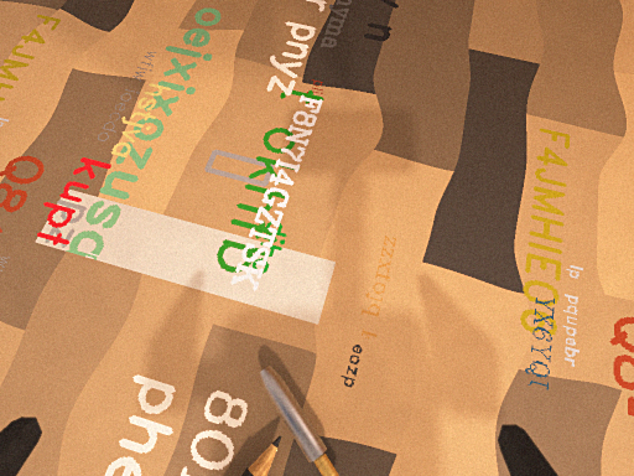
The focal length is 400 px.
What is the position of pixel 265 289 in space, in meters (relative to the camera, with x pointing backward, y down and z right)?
(-0.191, 0.024, -0.024)

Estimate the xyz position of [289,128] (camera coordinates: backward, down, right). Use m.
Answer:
(-0.224, -0.061, -0.016)

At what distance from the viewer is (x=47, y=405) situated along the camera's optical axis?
172 millimetres

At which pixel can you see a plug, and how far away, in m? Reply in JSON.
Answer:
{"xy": [296, 420], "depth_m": 0.162}

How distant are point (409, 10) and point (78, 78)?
0.681ft

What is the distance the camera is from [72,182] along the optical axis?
0.694 ft

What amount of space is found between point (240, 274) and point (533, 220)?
5.88 inches

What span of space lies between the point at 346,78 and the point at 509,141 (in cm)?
9.9

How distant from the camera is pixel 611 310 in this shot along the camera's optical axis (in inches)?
7.37

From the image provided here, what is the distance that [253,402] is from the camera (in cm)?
17.3

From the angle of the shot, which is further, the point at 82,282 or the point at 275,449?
the point at 82,282

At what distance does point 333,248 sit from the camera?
0.198m

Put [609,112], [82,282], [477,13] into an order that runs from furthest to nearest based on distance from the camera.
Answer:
[477,13]
[609,112]
[82,282]

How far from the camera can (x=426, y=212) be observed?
206 mm

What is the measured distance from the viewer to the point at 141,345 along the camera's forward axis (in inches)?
7.14

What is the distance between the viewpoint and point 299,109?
0.229 meters

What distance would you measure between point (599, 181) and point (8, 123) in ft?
1.067

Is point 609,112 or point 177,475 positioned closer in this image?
point 177,475
